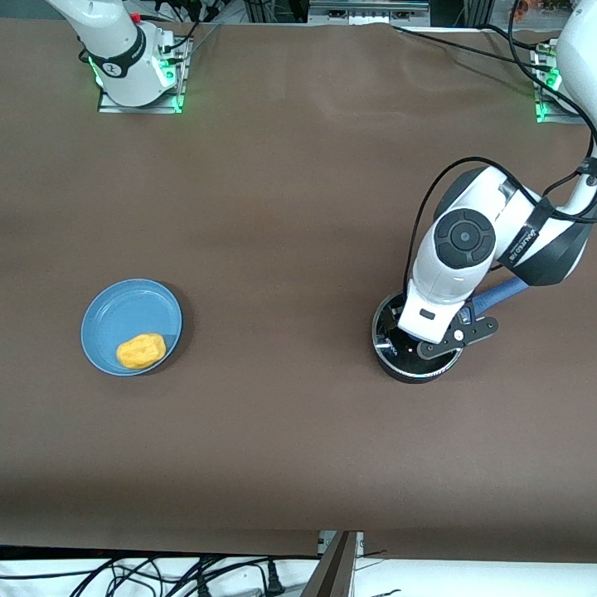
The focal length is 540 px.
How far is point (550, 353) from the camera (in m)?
1.072
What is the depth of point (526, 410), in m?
1.037
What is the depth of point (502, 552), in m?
0.956
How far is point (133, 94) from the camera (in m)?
1.227
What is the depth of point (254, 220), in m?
1.168
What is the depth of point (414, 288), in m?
0.729
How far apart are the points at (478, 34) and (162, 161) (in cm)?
82.0
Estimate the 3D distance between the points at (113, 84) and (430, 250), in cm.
95.3
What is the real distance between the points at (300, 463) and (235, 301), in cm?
34.9
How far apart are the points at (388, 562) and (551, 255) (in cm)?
62.5
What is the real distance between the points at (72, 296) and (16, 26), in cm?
74.9
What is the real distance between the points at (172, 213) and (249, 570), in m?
0.728
